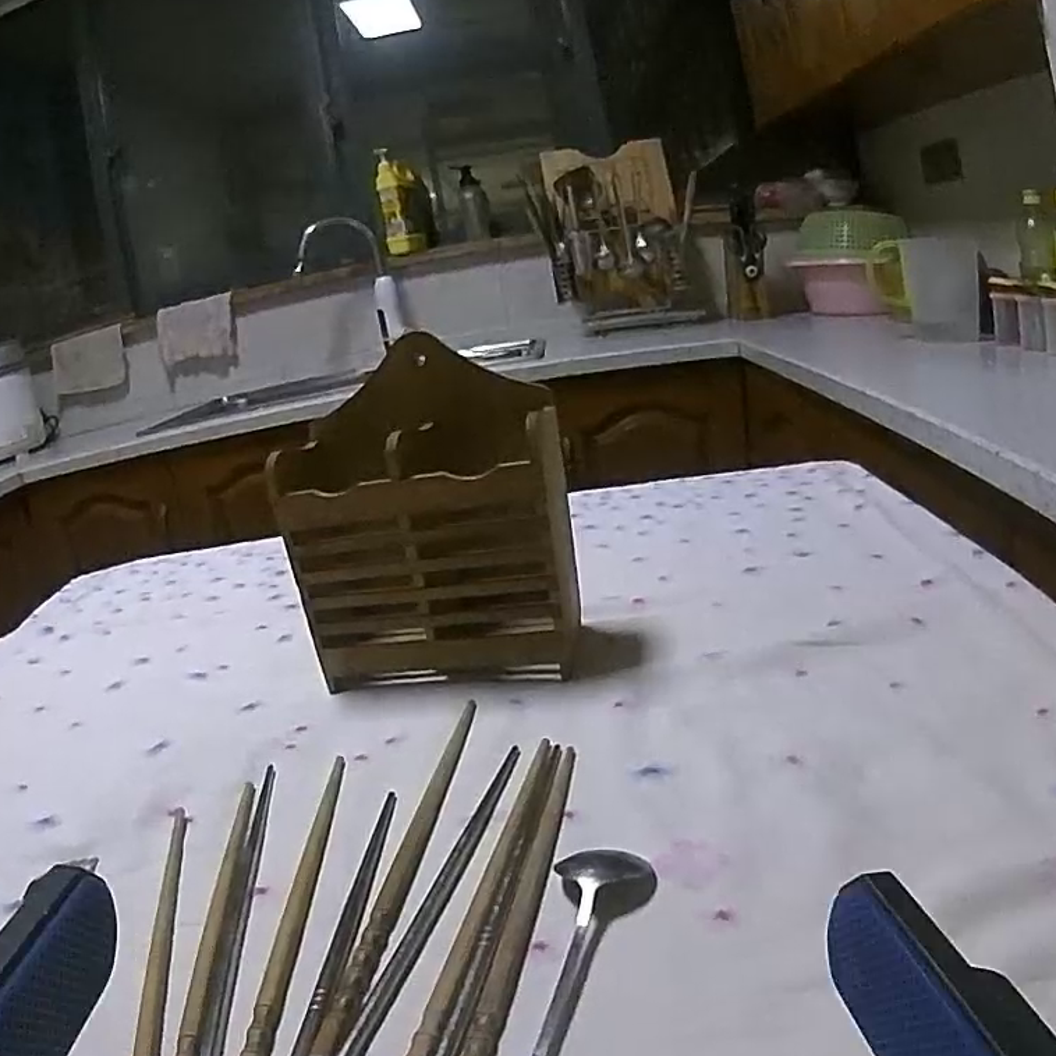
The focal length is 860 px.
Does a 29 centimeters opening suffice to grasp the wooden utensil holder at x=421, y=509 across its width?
yes
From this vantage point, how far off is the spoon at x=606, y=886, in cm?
~29.3 centimeters
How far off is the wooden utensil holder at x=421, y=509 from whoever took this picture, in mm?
~429 millimeters
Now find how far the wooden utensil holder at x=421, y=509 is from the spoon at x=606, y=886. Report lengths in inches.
~8.5 inches
